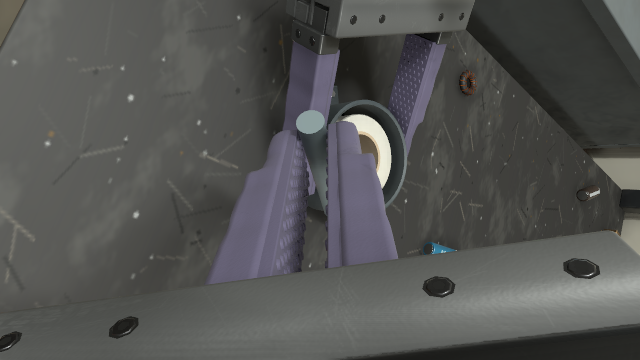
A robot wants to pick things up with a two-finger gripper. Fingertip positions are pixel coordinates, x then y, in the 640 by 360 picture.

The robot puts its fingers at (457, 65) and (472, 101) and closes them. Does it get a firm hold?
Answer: No

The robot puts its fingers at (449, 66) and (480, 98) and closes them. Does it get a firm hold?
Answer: Yes

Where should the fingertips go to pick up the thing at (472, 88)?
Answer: [[455, 96], [474, 71]]

